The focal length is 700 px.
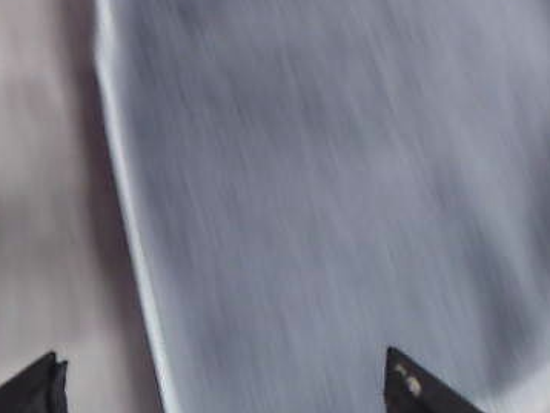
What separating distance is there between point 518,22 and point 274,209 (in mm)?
150

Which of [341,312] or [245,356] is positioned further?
[341,312]

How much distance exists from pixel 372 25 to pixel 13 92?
130 millimetres

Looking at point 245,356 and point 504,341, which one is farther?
point 504,341

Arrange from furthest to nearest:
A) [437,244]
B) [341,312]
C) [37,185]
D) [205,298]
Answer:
[437,244], [341,312], [205,298], [37,185]

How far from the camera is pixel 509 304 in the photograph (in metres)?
0.274

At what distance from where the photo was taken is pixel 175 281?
0.195 meters

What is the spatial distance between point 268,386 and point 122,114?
0.090 m

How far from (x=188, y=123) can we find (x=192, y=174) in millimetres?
15

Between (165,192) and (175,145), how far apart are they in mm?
15

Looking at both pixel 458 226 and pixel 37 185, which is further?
pixel 458 226

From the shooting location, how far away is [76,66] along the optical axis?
7.37 inches

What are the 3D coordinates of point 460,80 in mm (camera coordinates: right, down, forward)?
(70, -48, 273)

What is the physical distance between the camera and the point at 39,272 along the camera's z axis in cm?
17.6

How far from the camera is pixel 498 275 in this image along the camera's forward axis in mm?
272

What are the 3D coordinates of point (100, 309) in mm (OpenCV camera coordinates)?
(-46, 27, 183)

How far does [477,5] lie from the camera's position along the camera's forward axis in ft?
0.932

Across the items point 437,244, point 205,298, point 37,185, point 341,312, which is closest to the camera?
point 37,185

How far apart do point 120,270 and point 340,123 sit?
0.092m

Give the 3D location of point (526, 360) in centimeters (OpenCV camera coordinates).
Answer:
(9.6, 5.9, 27.7)

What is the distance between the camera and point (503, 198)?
279mm

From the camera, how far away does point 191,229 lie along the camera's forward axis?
20.0 centimetres

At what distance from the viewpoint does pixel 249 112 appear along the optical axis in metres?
0.216
